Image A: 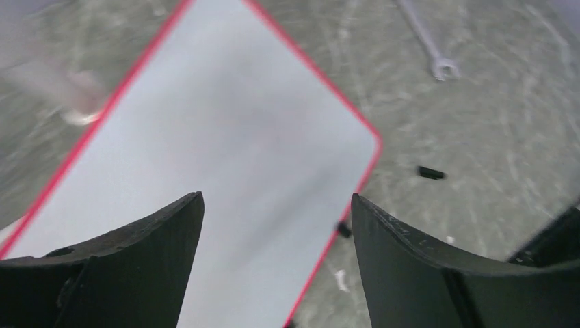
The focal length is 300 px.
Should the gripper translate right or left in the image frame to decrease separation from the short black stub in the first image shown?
right
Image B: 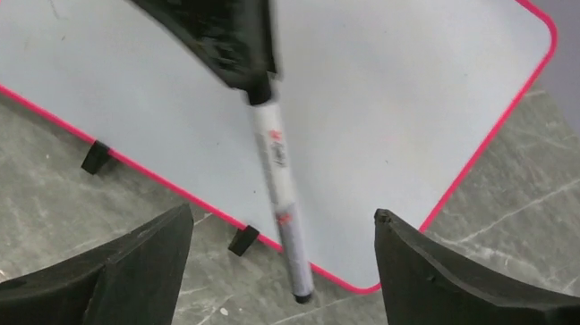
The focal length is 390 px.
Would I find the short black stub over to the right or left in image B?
left
